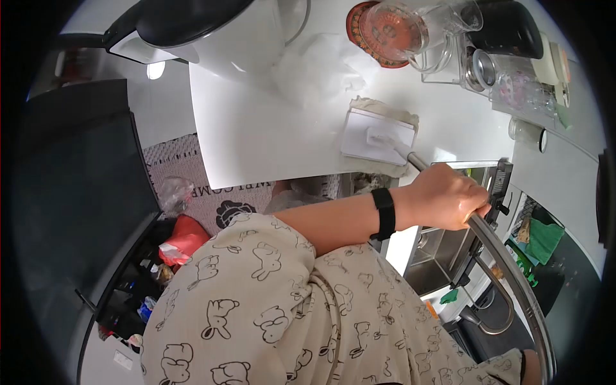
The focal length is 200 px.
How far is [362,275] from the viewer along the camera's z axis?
0.649ft

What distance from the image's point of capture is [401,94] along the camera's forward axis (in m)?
0.348

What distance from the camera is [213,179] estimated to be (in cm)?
38.7

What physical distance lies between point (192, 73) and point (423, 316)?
0.573 m

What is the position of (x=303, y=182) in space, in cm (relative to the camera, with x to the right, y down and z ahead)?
(-4.8, -10.2, 124.2)

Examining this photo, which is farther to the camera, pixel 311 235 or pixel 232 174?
pixel 232 174

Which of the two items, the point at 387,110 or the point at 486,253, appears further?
the point at 486,253

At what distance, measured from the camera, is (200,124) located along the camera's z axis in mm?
324

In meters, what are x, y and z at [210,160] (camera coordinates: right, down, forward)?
(-0.210, -0.080, 0.366)

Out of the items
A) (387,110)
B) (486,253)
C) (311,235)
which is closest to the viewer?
(311,235)

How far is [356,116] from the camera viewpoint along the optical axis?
354 mm

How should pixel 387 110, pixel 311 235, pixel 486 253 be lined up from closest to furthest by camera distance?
pixel 311 235
pixel 387 110
pixel 486 253

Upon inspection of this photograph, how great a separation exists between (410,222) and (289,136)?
0.260m

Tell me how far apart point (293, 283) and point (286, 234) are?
6.9cm

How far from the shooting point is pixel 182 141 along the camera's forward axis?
1045 mm

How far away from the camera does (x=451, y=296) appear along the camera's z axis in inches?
32.41

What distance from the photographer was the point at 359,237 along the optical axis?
0.781 ft

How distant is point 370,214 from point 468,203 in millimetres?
125

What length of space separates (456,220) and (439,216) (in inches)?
0.87

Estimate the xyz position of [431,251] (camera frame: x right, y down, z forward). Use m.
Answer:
(0.654, 0.289, 0.899)

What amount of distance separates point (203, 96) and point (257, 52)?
0.132m

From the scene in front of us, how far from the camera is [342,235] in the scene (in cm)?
23.6
